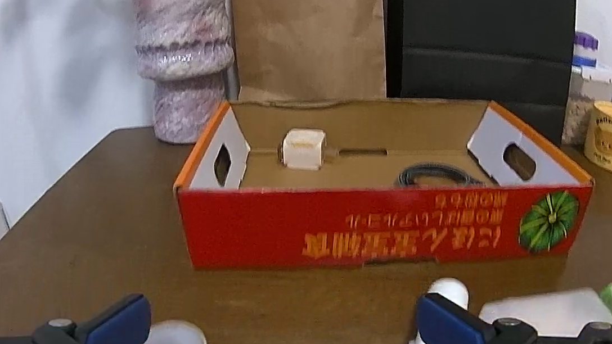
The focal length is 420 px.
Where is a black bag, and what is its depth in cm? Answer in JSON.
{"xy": [482, 10], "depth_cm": 44.9}
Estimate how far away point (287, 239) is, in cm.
29.8
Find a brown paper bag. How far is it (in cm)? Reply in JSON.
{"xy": [307, 21], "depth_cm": 51.6}
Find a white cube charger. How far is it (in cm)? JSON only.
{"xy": [303, 150], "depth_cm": 45.8}
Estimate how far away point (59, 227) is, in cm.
37.6
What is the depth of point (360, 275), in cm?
30.5
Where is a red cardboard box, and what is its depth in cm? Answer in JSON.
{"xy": [378, 226], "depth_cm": 29.1}
